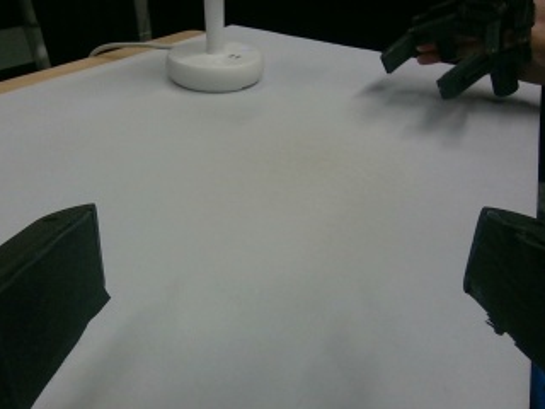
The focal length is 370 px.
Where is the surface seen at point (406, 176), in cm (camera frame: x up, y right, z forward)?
(2.2, 10.6, 30.3)

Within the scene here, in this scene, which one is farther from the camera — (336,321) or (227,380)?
(336,321)

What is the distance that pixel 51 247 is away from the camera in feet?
0.235

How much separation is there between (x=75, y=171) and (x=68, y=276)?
0.766ft

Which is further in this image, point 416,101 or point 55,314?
point 416,101

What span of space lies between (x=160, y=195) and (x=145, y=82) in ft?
0.768

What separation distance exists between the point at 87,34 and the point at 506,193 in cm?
139.0

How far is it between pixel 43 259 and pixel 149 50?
0.556 meters

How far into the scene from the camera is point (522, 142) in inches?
14.19

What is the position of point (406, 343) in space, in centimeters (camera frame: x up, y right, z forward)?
(-6.7, 6.4, 18.1)

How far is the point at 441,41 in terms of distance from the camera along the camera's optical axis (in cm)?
40.4

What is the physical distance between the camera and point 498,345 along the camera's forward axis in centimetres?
18.4

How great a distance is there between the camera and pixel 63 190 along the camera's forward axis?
25.8 centimetres

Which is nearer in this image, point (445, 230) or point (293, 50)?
point (445, 230)

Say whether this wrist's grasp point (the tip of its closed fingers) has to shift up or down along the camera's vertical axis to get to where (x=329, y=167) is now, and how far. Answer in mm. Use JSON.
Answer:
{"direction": "up", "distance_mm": 37}

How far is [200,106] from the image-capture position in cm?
38.6

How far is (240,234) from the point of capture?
0.769 feet

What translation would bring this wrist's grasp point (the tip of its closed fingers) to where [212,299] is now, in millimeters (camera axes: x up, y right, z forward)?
(-42, -34, 79)

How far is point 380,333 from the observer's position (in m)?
0.184

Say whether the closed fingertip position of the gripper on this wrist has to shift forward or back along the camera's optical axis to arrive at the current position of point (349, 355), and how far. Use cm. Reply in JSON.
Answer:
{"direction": "forward", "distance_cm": 6.0}

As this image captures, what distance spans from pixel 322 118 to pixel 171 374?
289 mm

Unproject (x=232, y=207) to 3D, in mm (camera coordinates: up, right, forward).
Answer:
(-2, -28, 256)

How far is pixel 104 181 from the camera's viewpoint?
27.0cm

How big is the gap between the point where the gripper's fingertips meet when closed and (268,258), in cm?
10.8

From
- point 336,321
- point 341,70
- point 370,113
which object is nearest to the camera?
point 336,321

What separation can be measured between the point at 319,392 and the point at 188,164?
0.199 metres

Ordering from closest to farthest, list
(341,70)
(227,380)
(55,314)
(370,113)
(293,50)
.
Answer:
(55,314) < (227,380) < (370,113) < (341,70) < (293,50)
